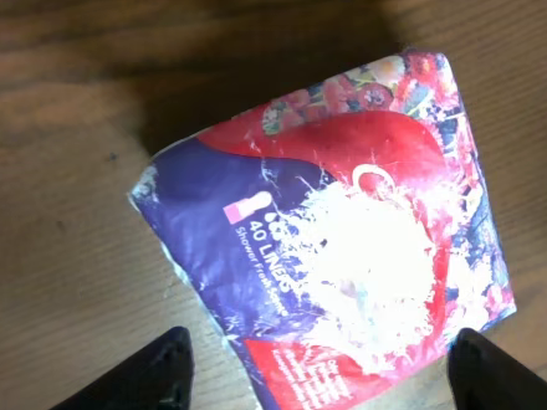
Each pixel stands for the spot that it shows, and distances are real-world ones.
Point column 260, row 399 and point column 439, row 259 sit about 4 inches from each other.
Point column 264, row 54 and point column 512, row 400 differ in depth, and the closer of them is point column 512, row 400.
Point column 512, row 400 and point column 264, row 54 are 6 inches apart.
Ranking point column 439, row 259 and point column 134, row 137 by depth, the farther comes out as point column 134, row 137.
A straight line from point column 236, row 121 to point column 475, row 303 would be 5 inches long.
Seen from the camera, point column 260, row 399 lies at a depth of 6 inches.
